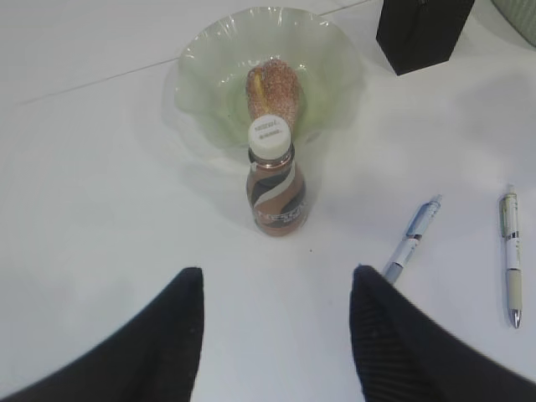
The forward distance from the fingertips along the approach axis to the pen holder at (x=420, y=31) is 0.401 m.
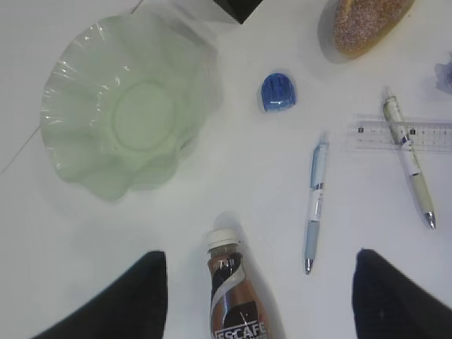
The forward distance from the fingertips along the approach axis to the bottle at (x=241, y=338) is 0.182 m.
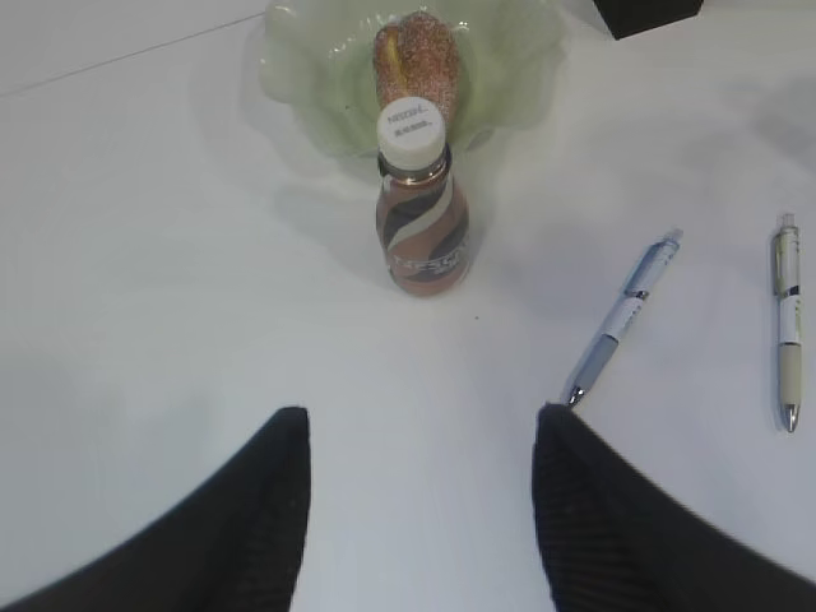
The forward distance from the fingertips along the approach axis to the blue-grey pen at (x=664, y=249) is 0.307 m.
